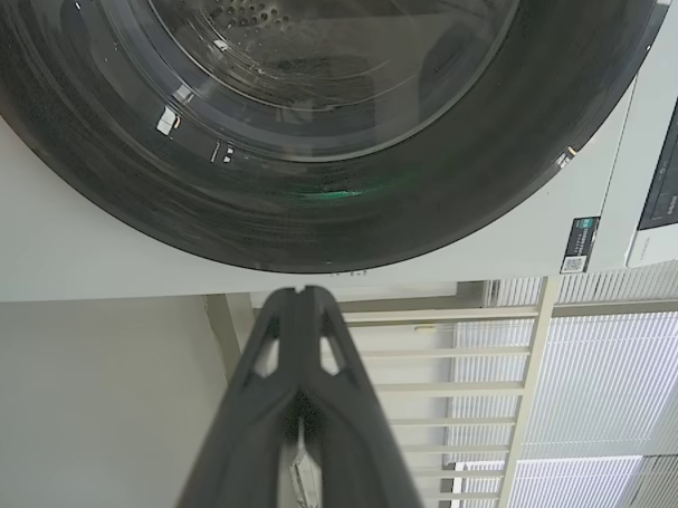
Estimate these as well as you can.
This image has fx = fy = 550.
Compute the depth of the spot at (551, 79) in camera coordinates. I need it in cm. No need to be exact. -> 40
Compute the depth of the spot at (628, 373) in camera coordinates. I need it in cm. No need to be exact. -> 193
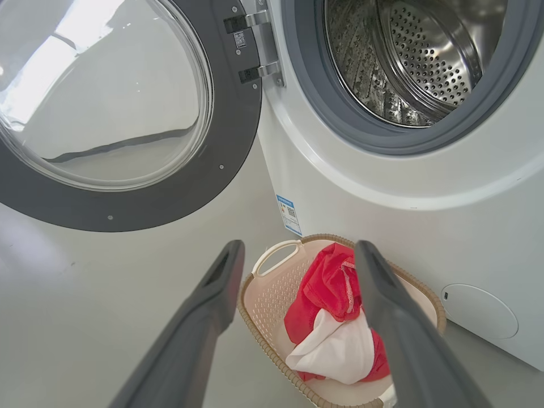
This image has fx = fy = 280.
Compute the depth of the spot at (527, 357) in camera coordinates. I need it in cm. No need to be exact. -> 36
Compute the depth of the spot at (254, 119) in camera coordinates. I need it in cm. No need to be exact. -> 53
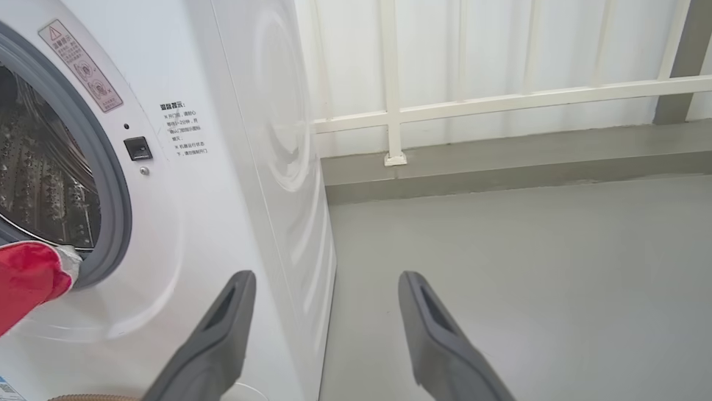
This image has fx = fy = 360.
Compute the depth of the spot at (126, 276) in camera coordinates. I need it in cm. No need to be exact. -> 42
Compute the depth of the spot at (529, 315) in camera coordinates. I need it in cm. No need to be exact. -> 73
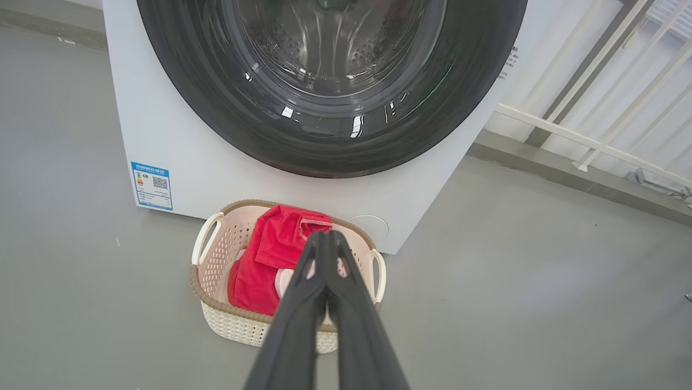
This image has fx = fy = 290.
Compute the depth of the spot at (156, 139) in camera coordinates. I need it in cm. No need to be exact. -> 49
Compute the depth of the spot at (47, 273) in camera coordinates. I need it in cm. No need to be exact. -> 42
